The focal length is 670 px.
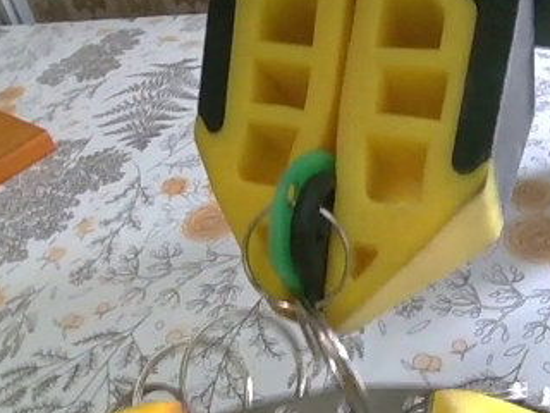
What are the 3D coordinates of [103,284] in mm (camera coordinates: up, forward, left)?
(-47, 411, 103)

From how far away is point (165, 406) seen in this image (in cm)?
8.8

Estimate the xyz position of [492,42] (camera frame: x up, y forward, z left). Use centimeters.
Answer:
(2.5, 9.9, -3.3)

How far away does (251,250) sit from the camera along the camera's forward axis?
4.58 inches

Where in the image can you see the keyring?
(336, 357)

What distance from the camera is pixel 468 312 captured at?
1.114 feet

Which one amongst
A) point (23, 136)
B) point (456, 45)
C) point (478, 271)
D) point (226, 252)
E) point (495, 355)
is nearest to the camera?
point (456, 45)

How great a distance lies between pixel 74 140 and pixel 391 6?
0.493m

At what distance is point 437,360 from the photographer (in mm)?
321

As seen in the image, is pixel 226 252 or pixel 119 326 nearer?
pixel 119 326

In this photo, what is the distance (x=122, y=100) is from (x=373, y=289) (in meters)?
0.531

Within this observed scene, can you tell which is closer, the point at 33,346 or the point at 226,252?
the point at 33,346

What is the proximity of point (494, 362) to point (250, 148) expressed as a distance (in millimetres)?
238

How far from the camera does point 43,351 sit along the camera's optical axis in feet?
1.233

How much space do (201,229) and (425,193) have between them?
1.115 feet

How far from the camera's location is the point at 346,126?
109mm

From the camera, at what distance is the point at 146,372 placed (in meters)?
0.349

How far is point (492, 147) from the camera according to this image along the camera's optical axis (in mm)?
100
